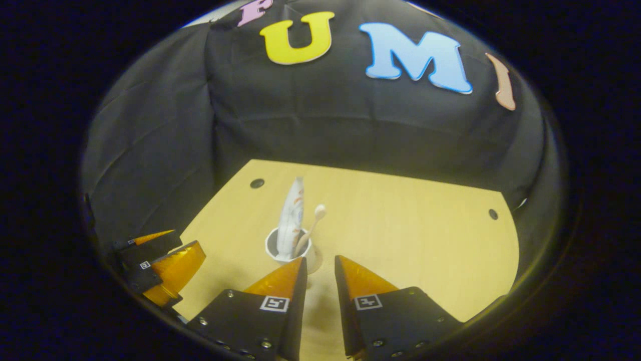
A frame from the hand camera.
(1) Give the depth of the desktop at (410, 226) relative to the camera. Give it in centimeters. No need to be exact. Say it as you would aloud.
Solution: Thirty-six centimetres
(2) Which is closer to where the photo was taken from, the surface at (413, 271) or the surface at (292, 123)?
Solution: The surface at (413, 271)
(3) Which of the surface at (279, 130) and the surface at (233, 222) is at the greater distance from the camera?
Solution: The surface at (279, 130)
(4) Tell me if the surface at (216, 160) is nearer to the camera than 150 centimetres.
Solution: Yes
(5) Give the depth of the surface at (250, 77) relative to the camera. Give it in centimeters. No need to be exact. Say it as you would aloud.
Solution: Forty-six centimetres
